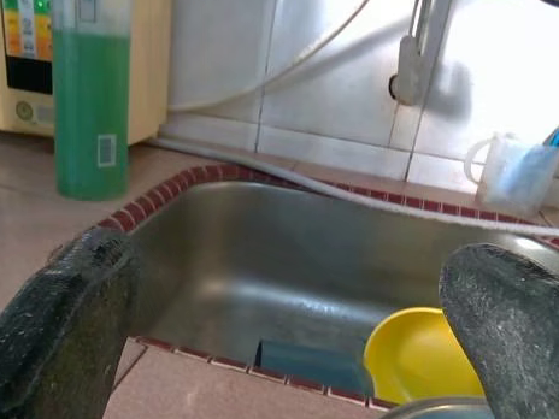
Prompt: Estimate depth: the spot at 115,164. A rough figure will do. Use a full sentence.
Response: The estimated depth of the spot at 115,164 from the camera is 40 cm.

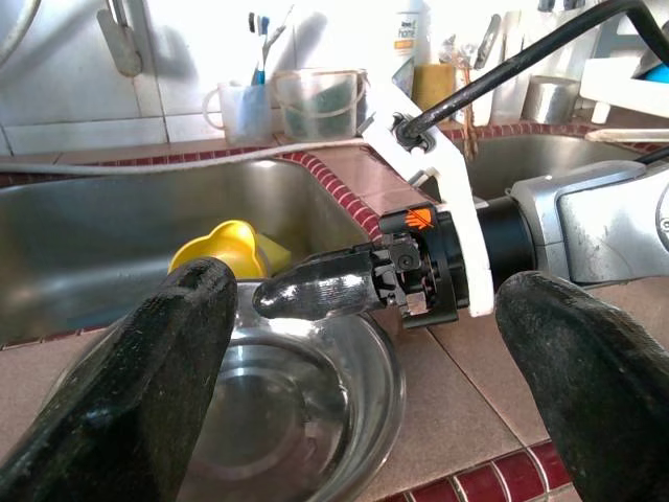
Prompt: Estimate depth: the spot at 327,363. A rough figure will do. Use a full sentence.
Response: The estimated depth of the spot at 327,363 from the camera is 22 cm.

